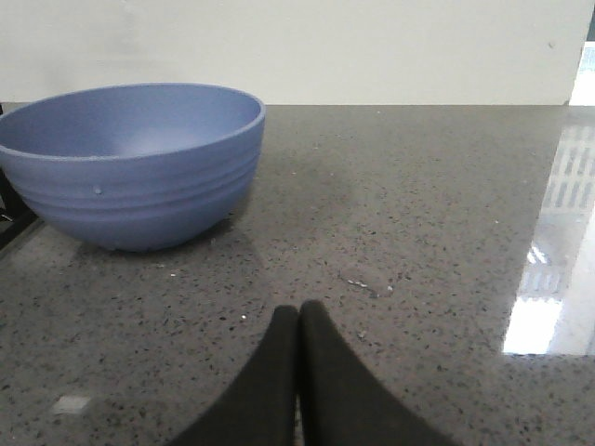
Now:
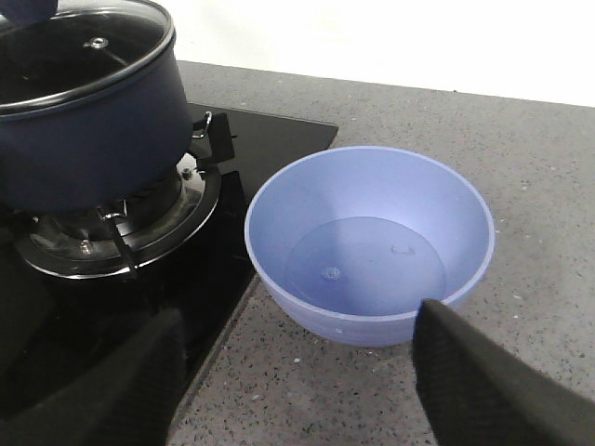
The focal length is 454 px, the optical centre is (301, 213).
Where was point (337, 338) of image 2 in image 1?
[100, 213]
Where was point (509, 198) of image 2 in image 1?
[304, 154]
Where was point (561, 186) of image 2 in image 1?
[346, 144]
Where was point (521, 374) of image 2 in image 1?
on the gripper
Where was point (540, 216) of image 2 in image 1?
[330, 161]
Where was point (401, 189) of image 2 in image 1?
[187, 122]
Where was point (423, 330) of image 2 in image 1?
on the gripper
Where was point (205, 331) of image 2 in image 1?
out of view
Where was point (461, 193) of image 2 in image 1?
[239, 102]
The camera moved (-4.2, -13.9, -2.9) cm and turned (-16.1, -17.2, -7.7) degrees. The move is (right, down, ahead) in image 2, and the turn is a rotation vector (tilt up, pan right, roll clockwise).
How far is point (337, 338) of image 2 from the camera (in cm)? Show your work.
Same point in image 1: (100, 213)
Lens distortion: small
Without the rotation = (100, 213) rotated by (16.1, 17.2, 7.7) degrees = (253, 69)
Shift in y = 69 - 338 = -269 px
Pixels from centre = 69 - 213 = -144 px
Depth = (focal length * move down - pixels from centre * move ahead) / shift = (454 * (-13.9) - (-144) * (-2.9)) / (-269) = (-6310.6 - 417.6) / (-269) = -6728.2 / (-269) = 25.0 cm
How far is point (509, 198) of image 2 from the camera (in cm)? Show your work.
Same point in image 1: (304, 154)
Lens distortion: small
Without the rotation = (304, 154) rotated by (16.1, 17.2, 7.7) degrees = (470, 19)
Shift in y = 19 - 198 = -179 px
Pixels from centre = 19 - 213 = -194 px
Depth = (focal length * move down - pixels from centre * move ahead) / shift = (454 * (-13.9) - (-194) * (-2.9)) / (-179) = (-6310.6 - 562.6) / (-179) = -6873.2 / (-179) = 38.4 cm
